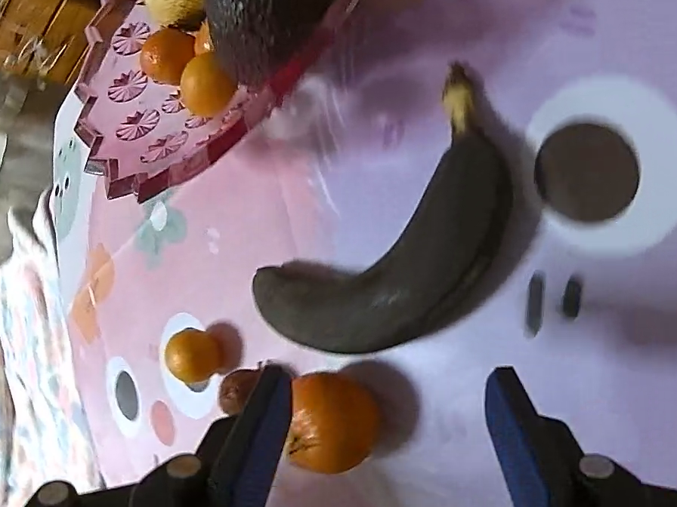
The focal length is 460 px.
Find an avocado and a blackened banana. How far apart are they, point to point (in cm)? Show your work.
Avocado: at (265, 10), depth: about 15.1 cm
Blackened banana: at (408, 281), depth: about 16.3 cm
Gap in the image plane: about 11.4 cm
Depth gap = 16.3 - 15.1 = 1.2 cm
Total distance = sqrt(gap in the image plane^2 + depth gap^2) = sqrt(11.4^2 + 1.2^2) = 11.5 cm
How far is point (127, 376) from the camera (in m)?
0.319
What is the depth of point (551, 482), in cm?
7.3
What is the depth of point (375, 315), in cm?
16.9
